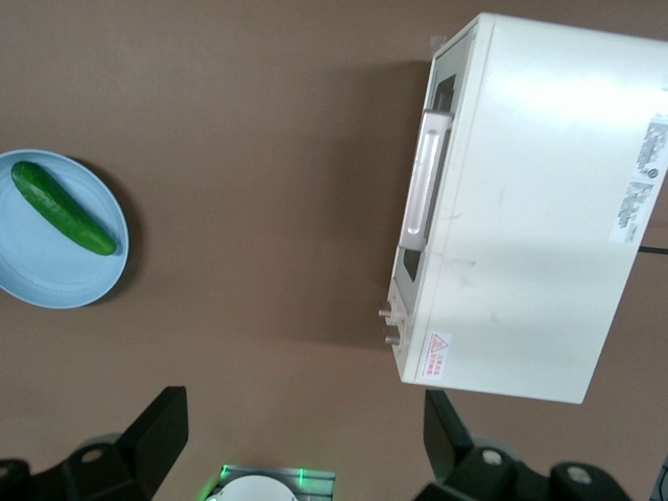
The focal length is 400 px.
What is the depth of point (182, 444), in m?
0.132
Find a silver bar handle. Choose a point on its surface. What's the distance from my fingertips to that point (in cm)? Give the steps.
Where the fingertips would meet: pixel (313, 389), depth ≈ 15.5 cm
Silver bar handle: pixel (434, 125), depth ≈ 36.8 cm
Ahead = object depth - fingertip depth = 36.8 - 15.5 = 21.3 cm
Right of the fingertips ≈ 9.8 cm
Down from the fingertips ≈ -16.8 cm
Distance = √(ahead² + right² + down²) = √(21.3² + 9.8² + (-16.8)²) = 28.8 cm
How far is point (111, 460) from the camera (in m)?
0.094
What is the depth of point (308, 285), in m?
0.611
